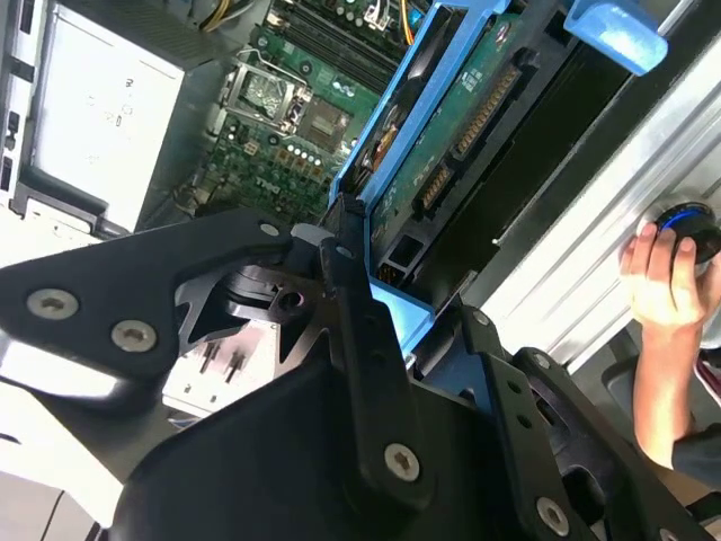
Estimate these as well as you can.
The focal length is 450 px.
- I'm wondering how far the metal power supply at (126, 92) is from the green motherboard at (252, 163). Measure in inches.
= 6.8
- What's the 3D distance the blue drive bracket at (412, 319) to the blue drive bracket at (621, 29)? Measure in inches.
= 3.3
